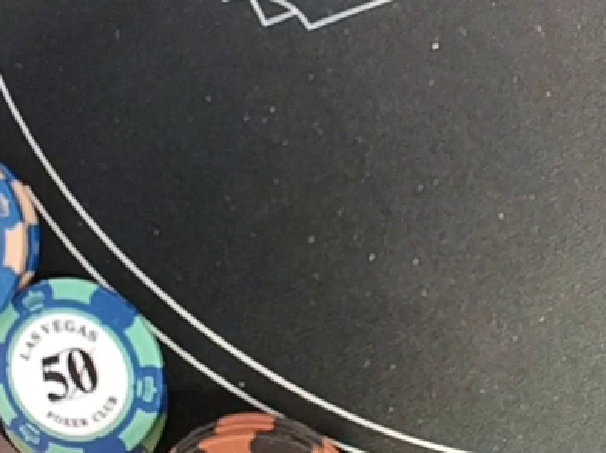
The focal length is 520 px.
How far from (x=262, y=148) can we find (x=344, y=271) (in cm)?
3.0

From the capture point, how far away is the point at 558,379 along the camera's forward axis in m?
0.107

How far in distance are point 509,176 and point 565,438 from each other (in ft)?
0.207

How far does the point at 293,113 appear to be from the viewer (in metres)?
0.105

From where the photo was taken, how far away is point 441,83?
0.107 m

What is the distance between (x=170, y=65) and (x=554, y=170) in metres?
0.088

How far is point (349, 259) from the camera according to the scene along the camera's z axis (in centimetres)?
10.5

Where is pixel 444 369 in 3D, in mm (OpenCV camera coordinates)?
(30, 30, 105)

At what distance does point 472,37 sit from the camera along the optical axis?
108mm

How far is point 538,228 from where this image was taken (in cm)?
10.8

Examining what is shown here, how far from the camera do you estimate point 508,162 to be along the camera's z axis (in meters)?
0.108

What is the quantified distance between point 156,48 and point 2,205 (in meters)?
0.046

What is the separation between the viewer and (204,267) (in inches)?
4.05

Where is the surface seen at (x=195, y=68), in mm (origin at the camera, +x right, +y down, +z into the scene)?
(-22, -33, 104)

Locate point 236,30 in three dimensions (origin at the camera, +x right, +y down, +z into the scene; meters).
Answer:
(-0.014, -0.042, 0.105)

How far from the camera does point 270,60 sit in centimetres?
10.5

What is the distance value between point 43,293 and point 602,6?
5.83 inches

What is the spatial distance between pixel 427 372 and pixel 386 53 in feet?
0.224
